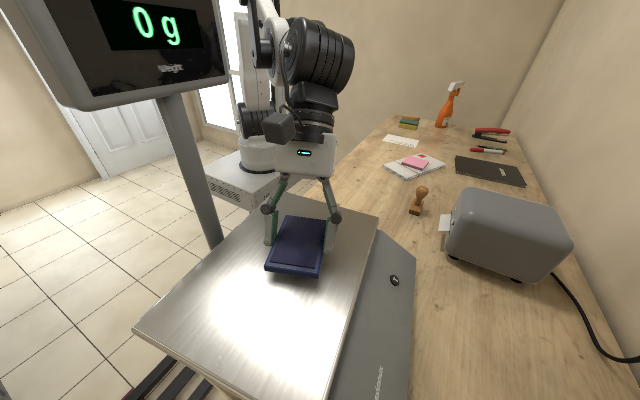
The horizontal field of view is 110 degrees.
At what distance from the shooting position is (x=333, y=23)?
168.2 centimetres

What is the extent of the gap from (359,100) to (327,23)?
0.601m

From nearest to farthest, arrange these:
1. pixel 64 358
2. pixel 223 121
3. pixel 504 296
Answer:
1. pixel 504 296
2. pixel 64 358
3. pixel 223 121

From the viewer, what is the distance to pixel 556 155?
729mm

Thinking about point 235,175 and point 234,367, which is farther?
point 235,175

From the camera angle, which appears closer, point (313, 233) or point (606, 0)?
point (313, 233)

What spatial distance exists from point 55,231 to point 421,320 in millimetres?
2474

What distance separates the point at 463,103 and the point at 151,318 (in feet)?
6.325

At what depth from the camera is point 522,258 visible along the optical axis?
402 mm

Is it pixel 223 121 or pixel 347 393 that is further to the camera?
pixel 223 121

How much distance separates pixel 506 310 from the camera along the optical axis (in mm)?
398

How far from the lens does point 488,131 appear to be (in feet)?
3.535

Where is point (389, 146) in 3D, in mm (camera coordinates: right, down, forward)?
(305, -235, 986)

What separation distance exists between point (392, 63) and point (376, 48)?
15.9 centimetres

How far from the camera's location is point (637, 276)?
14.56 inches

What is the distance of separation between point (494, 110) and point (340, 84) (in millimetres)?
1707

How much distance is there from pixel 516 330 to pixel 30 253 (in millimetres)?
2511

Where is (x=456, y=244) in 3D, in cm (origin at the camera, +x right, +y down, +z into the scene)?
(27.4, 8.9, 45.1)

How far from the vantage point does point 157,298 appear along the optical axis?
1276 millimetres

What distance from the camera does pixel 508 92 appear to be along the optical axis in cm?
141.4

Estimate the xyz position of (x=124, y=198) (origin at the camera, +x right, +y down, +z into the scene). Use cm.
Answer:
(-174.4, -1.3, 200.4)

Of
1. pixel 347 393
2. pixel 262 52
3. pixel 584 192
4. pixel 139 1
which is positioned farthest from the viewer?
pixel 584 192

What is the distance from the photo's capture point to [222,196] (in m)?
0.878
